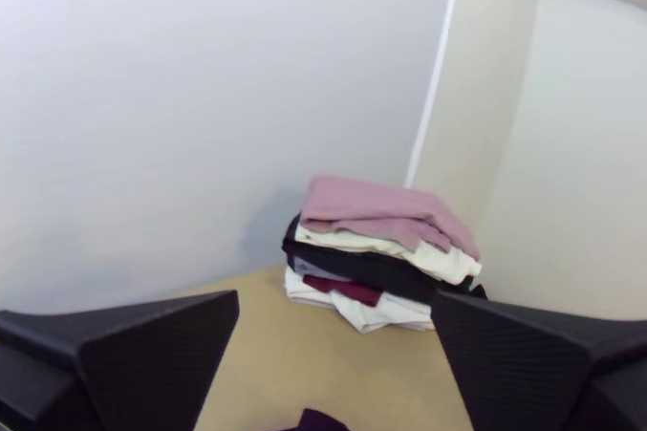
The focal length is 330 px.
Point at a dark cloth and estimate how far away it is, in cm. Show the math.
Pixel: (361, 293)
Edge pixels: (302, 278), (378, 299)
Size in the image = sqrt((378 - 302)^2 + (299 - 278)^2) = 79 px
True size ≈ 13.8 cm
Depth = focal length * true size / size in the image = 330 * 13.8 / 79 = 57.6 cm
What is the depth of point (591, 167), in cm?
123.9
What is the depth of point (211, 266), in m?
0.680
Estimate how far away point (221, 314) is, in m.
0.095
